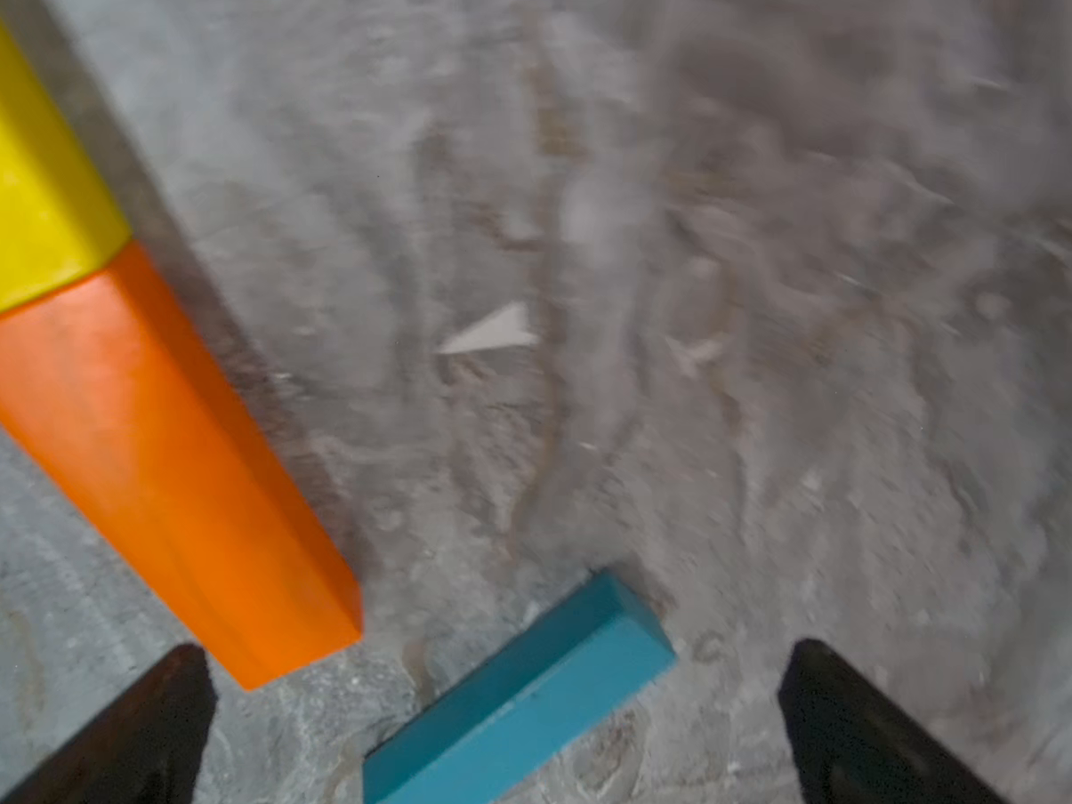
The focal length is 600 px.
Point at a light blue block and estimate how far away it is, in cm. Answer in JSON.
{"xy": [593, 647], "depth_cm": 15.2}
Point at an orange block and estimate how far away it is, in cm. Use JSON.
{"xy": [89, 370], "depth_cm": 9.2}
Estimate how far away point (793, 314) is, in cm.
13.7
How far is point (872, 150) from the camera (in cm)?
12.3
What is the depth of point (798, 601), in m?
0.187
